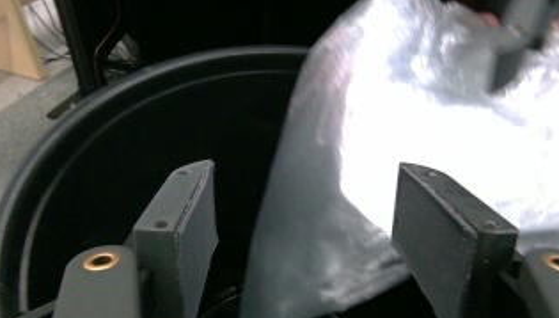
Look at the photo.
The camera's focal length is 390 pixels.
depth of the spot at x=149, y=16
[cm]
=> It's about 154.7 cm away.
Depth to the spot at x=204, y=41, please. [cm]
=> Roughly 150.8 cm.
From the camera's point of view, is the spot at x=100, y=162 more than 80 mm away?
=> yes
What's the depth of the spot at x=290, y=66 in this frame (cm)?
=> The camera is 25.4 cm from the spot at x=290, y=66.
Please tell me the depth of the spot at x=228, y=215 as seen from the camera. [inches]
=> 12.1 in or so.
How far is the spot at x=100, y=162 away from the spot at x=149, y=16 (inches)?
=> About 60.1 in apart.
